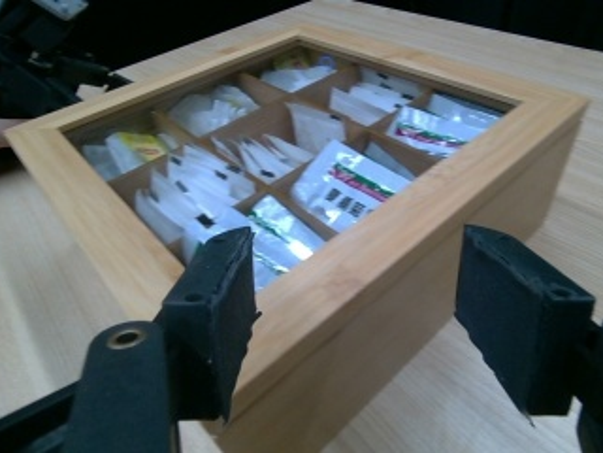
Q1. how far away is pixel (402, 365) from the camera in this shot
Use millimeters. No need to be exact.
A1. About 197 millimeters

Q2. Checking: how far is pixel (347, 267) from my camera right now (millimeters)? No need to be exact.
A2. About 137 millimeters

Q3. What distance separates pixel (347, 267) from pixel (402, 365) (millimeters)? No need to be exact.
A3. About 88 millimeters

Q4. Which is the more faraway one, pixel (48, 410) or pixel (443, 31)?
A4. Pixel (443, 31)

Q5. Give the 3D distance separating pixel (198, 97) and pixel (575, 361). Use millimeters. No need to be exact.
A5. About 280 millimeters

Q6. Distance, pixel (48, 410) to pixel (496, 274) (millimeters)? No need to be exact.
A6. About 80 millimeters

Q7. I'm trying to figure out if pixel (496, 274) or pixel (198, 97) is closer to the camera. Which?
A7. Pixel (496, 274)

